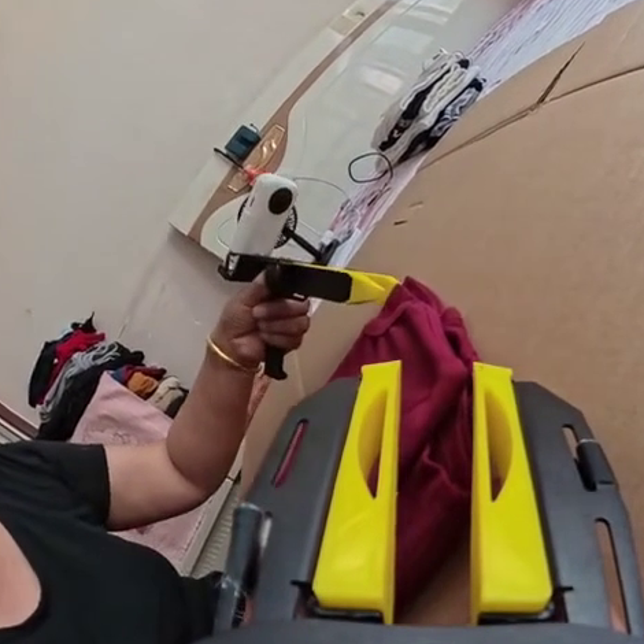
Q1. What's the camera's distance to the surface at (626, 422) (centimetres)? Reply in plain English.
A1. The z-distance from the camera to the surface at (626, 422) is 15.8 centimetres.

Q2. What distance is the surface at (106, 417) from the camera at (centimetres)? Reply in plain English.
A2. From the lens, the surface at (106, 417) is about 178.3 centimetres away.

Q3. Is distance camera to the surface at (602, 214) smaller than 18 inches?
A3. Yep

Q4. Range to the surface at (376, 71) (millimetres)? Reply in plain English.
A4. Measured from the camera, the surface at (376, 71) is 2051 millimetres away.

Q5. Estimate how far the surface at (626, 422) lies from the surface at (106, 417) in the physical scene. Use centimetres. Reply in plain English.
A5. Between the surface at (106, 417) and the surface at (626, 422), the distance is 210.2 centimetres.

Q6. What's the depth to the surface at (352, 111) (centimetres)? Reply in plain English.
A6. Along the camera's viewing axis, the surface at (352, 111) is 205.4 centimetres out.

